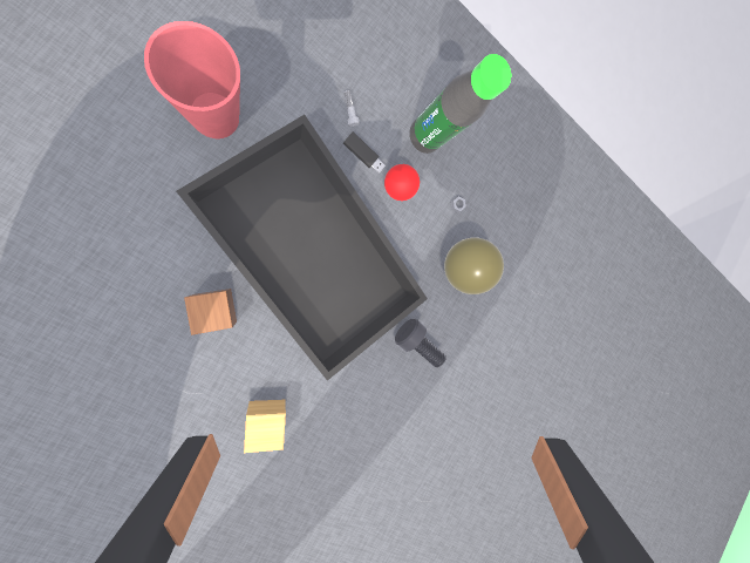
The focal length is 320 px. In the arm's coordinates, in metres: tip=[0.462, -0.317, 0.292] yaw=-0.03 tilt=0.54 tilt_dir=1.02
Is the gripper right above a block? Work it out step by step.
Block: pixel (210, 311)
Spot straight below the gripper: (304, 314)
Error right in the picture ≈ -0.088 m
Error up in the picture ≈ 0.011 m
Picture right, in the arm's axes = (cos(yaw), sin(yaw)) = (cos(-0.03), sin(-0.03)) = (1.000, -0.030)
Picture up, in the arm's axes = (-sin(yaw), cos(yaw)) = (0.030, 1.000)
Move = error right * picture right + error up * picture up = -0.088 * (1.000, -0.030) + 0.011 * (0.030, 1.000) = (-0.088, 0.014) m
Target = tip + move = (0.462, -0.317) + (-0.088, 0.014) = (0.374, -0.303) m
Length of the move = sqrt((-0.088)^2 + 0.014^2) = 0.089 m
Lined up (within 0.02 m)? 0.089 >= 0.02, so no
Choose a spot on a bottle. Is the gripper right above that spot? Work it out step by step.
Bottle: pixel (459, 103)
Spot straight below the gripper: (304, 314)
Error right in the picture ≈ 0.130 m
Error up in the picture ≈ 0.201 m
Picture right, in the arm's axes = (cos(yaw), sin(yaw)) = (cos(-0.03), sin(-0.03)) = (1.000, -0.030)
Picture up, in the arm's axes = (-sin(yaw), cos(yaw)) = (0.030, 1.000)
Move = error right * picture right + error up * picture up = 0.130 * (1.000, -0.030) + 0.201 * (0.030, 1.000) = (0.136, 0.197) m
Target = tip + move = (0.462, -0.317) + (0.136, 0.197) = (0.598, -0.120) m
Length of the move = sqrt(0.136^2 + 0.197^2) = 0.239 m
Lined up (within 0.02 m)? 0.239 >= 0.02, so no
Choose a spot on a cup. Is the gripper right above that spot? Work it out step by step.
Cup: pixel (196, 75)
Spot straight below the gripper: (304, 314)
Error right in the picture ≈ -0.098 m
Error up in the picture ≈ 0.225 m
Picture right, in the arm's axes = (cos(yaw), sin(yaw)) = (cos(-0.03), sin(-0.03)) = (1.000, -0.030)
Picture up, in the arm's axes = (-sin(yaw), cos(yaw)) = (0.030, 1.000)
Move = error right * picture right + error up * picture up = -0.098 * (1.000, -0.030) + 0.225 * (0.030, 1.000) = (-0.091, 0.228) m
Target = tip + move = (0.462, -0.317) + (-0.091, 0.228) = (0.371, -0.089) m
Length of the move = sqrt((-0.091)^2 + 0.228^2) = 0.245 m
Lined up (within 0.02 m)? 0.245 >= 0.02, so no
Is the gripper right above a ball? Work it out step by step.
Ball: pixel (402, 182)
Spot straight below the gripper: (304, 314)
Error right in the picture ≈ 0.100 m
Error up in the picture ≈ 0.144 m
Picture right, in the arm's axes = (cos(yaw), sin(yaw)) = (cos(-0.03), sin(-0.03)) = (1.000, -0.030)
Picture up, in the arm's axes = (-sin(yaw), cos(yaw)) = (0.030, 1.000)
Move = error right * picture right + error up * picture up = 0.100 * (1.000, -0.030) + 0.144 * (0.030, 1.000) = (0.104, 0.141) m
Target = tip + move = (0.462, -0.317) + (0.104, 0.141) = (0.566, -0.176) m
Length of the move = sqrt(0.104^2 + 0.141^2) = 0.175 m
Lined up (within 0.02 m)? 0.175 >= 0.02, so no
